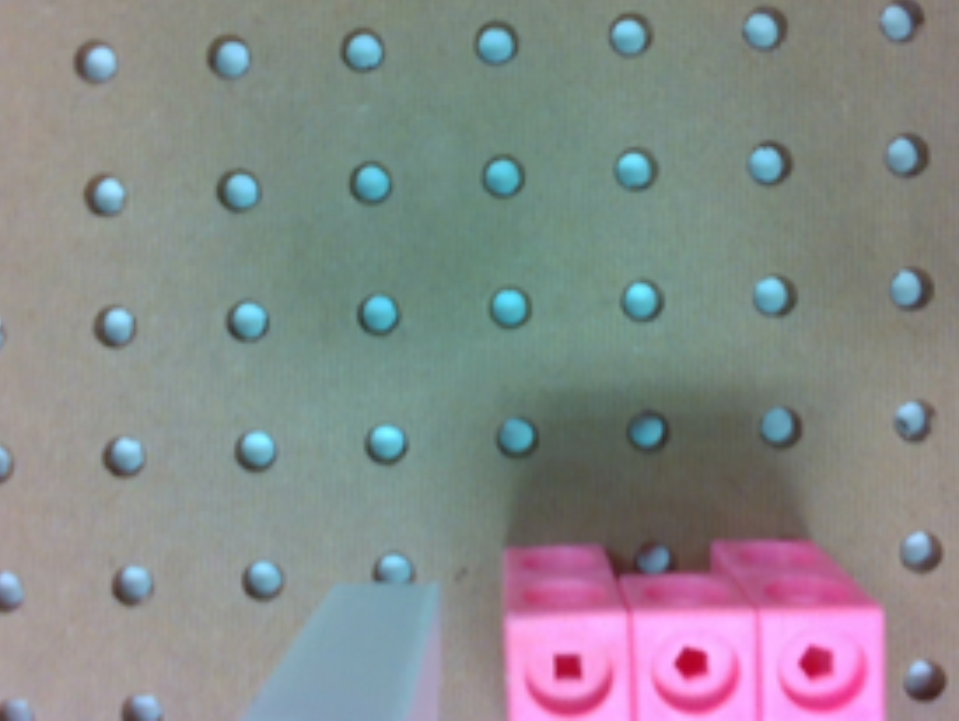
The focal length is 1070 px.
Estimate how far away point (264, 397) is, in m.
0.207
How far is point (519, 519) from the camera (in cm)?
20.7
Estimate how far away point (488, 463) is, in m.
0.207
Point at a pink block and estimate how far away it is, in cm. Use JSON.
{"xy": [694, 642], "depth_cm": 17.0}
